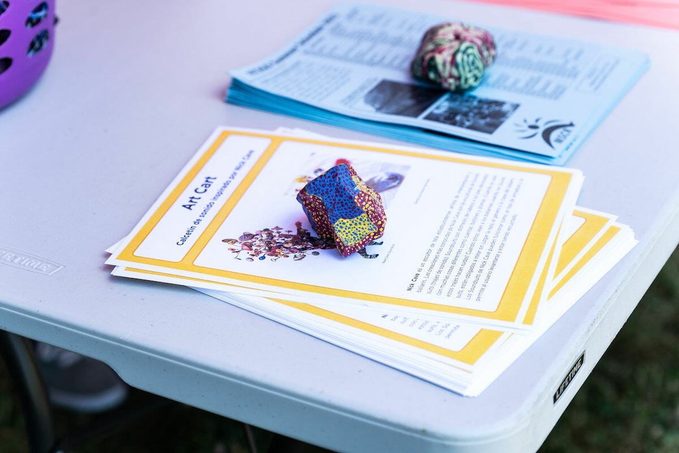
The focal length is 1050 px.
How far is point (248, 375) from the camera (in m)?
0.65
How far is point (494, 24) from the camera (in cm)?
105.9
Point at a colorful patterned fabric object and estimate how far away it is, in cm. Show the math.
Position in the image: (343, 208)
Endpoints: (315, 178), (372, 239)
Size in the image = √((372 − 315)² + (239 − 178)²) = 83 px
Actual size ≈ 5.8 cm
Depth = focal length × actual size ÷ size in the image = 1050 × 5.8 ÷ 83 = 73.4 cm
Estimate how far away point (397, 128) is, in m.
0.88
